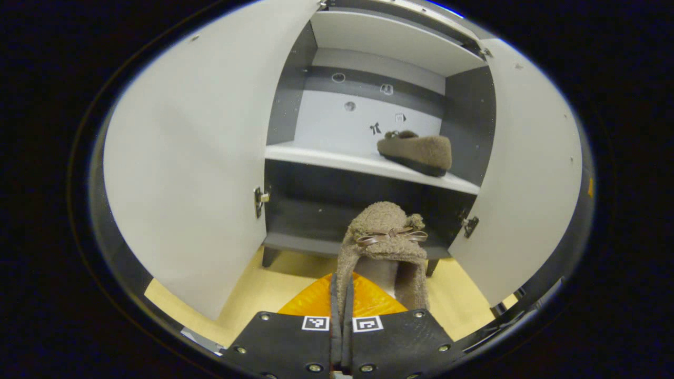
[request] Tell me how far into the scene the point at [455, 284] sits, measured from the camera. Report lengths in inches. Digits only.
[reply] 14.8
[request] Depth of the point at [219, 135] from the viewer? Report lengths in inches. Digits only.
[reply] 6.1
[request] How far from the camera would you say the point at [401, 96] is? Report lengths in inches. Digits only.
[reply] 17.9
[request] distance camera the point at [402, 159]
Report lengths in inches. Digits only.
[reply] 12.6
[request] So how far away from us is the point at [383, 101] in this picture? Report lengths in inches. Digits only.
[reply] 18.4
